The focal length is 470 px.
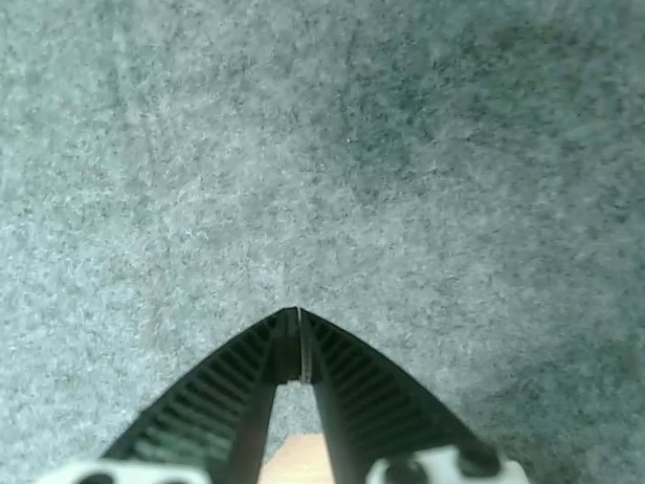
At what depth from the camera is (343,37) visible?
15.7 cm

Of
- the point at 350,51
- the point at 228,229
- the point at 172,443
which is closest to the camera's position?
the point at 172,443

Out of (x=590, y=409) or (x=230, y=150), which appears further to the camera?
(x=590, y=409)

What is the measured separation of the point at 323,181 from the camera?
0.569 feet

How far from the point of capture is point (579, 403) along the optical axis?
0.643 ft

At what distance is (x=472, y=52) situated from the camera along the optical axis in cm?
15.7

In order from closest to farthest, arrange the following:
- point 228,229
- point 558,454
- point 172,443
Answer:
point 172,443 → point 228,229 → point 558,454

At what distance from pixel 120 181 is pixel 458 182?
124 mm

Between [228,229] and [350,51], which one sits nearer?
[350,51]

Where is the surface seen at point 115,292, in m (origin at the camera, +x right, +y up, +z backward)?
(-0.083, -0.020, -0.191)

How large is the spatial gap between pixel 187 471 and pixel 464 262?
134mm

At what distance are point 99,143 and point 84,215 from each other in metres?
0.029

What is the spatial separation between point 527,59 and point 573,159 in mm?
39

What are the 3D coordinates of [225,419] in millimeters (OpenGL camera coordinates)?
(-18, -33, -88)

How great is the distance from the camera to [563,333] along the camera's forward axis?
0.620 feet

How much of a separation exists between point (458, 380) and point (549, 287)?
52 millimetres

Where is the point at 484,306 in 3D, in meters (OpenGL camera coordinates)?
(0.064, -0.025, -0.187)

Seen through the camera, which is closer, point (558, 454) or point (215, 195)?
point (215, 195)

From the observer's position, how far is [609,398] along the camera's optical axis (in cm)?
19.5

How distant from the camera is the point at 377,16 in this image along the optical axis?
15.4cm

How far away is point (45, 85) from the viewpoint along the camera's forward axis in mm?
165

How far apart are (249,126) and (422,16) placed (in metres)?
0.068

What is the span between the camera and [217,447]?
81mm
